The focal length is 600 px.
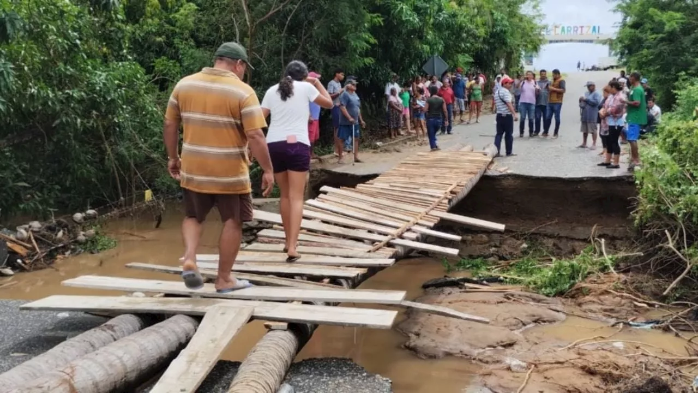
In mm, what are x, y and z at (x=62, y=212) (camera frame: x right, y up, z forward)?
(-4883, -274, 10148)

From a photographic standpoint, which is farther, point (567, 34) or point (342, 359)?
point (567, 34)

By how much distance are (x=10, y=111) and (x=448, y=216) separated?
5.80 m

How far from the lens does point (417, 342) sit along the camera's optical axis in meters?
5.69

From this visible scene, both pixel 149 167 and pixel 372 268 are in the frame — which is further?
pixel 149 167

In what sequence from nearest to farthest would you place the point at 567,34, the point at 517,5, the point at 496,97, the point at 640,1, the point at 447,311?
1. the point at 447,311
2. the point at 496,97
3. the point at 640,1
4. the point at 517,5
5. the point at 567,34

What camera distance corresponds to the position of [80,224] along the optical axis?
896 cm

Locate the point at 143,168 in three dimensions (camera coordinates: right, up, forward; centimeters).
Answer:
(-371, 51, 1075)

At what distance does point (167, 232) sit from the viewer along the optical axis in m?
9.52

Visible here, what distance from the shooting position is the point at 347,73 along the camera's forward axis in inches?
520

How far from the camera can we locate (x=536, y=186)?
29.8 ft

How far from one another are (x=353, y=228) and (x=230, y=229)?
239 cm

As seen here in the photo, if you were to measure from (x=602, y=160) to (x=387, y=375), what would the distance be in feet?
21.1

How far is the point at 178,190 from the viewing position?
11.4 metres

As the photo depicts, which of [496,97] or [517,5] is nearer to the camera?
[496,97]

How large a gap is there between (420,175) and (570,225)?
2.48 metres

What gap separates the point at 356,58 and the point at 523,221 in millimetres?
5488

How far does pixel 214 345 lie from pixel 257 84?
10176mm

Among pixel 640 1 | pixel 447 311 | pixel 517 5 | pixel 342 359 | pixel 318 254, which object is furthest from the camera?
pixel 517 5

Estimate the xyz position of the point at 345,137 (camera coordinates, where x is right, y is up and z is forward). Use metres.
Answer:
(-0.06, 1.07, 10.83)

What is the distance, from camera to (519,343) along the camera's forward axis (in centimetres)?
562

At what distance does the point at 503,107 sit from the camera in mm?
10000

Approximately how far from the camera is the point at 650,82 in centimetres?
1725
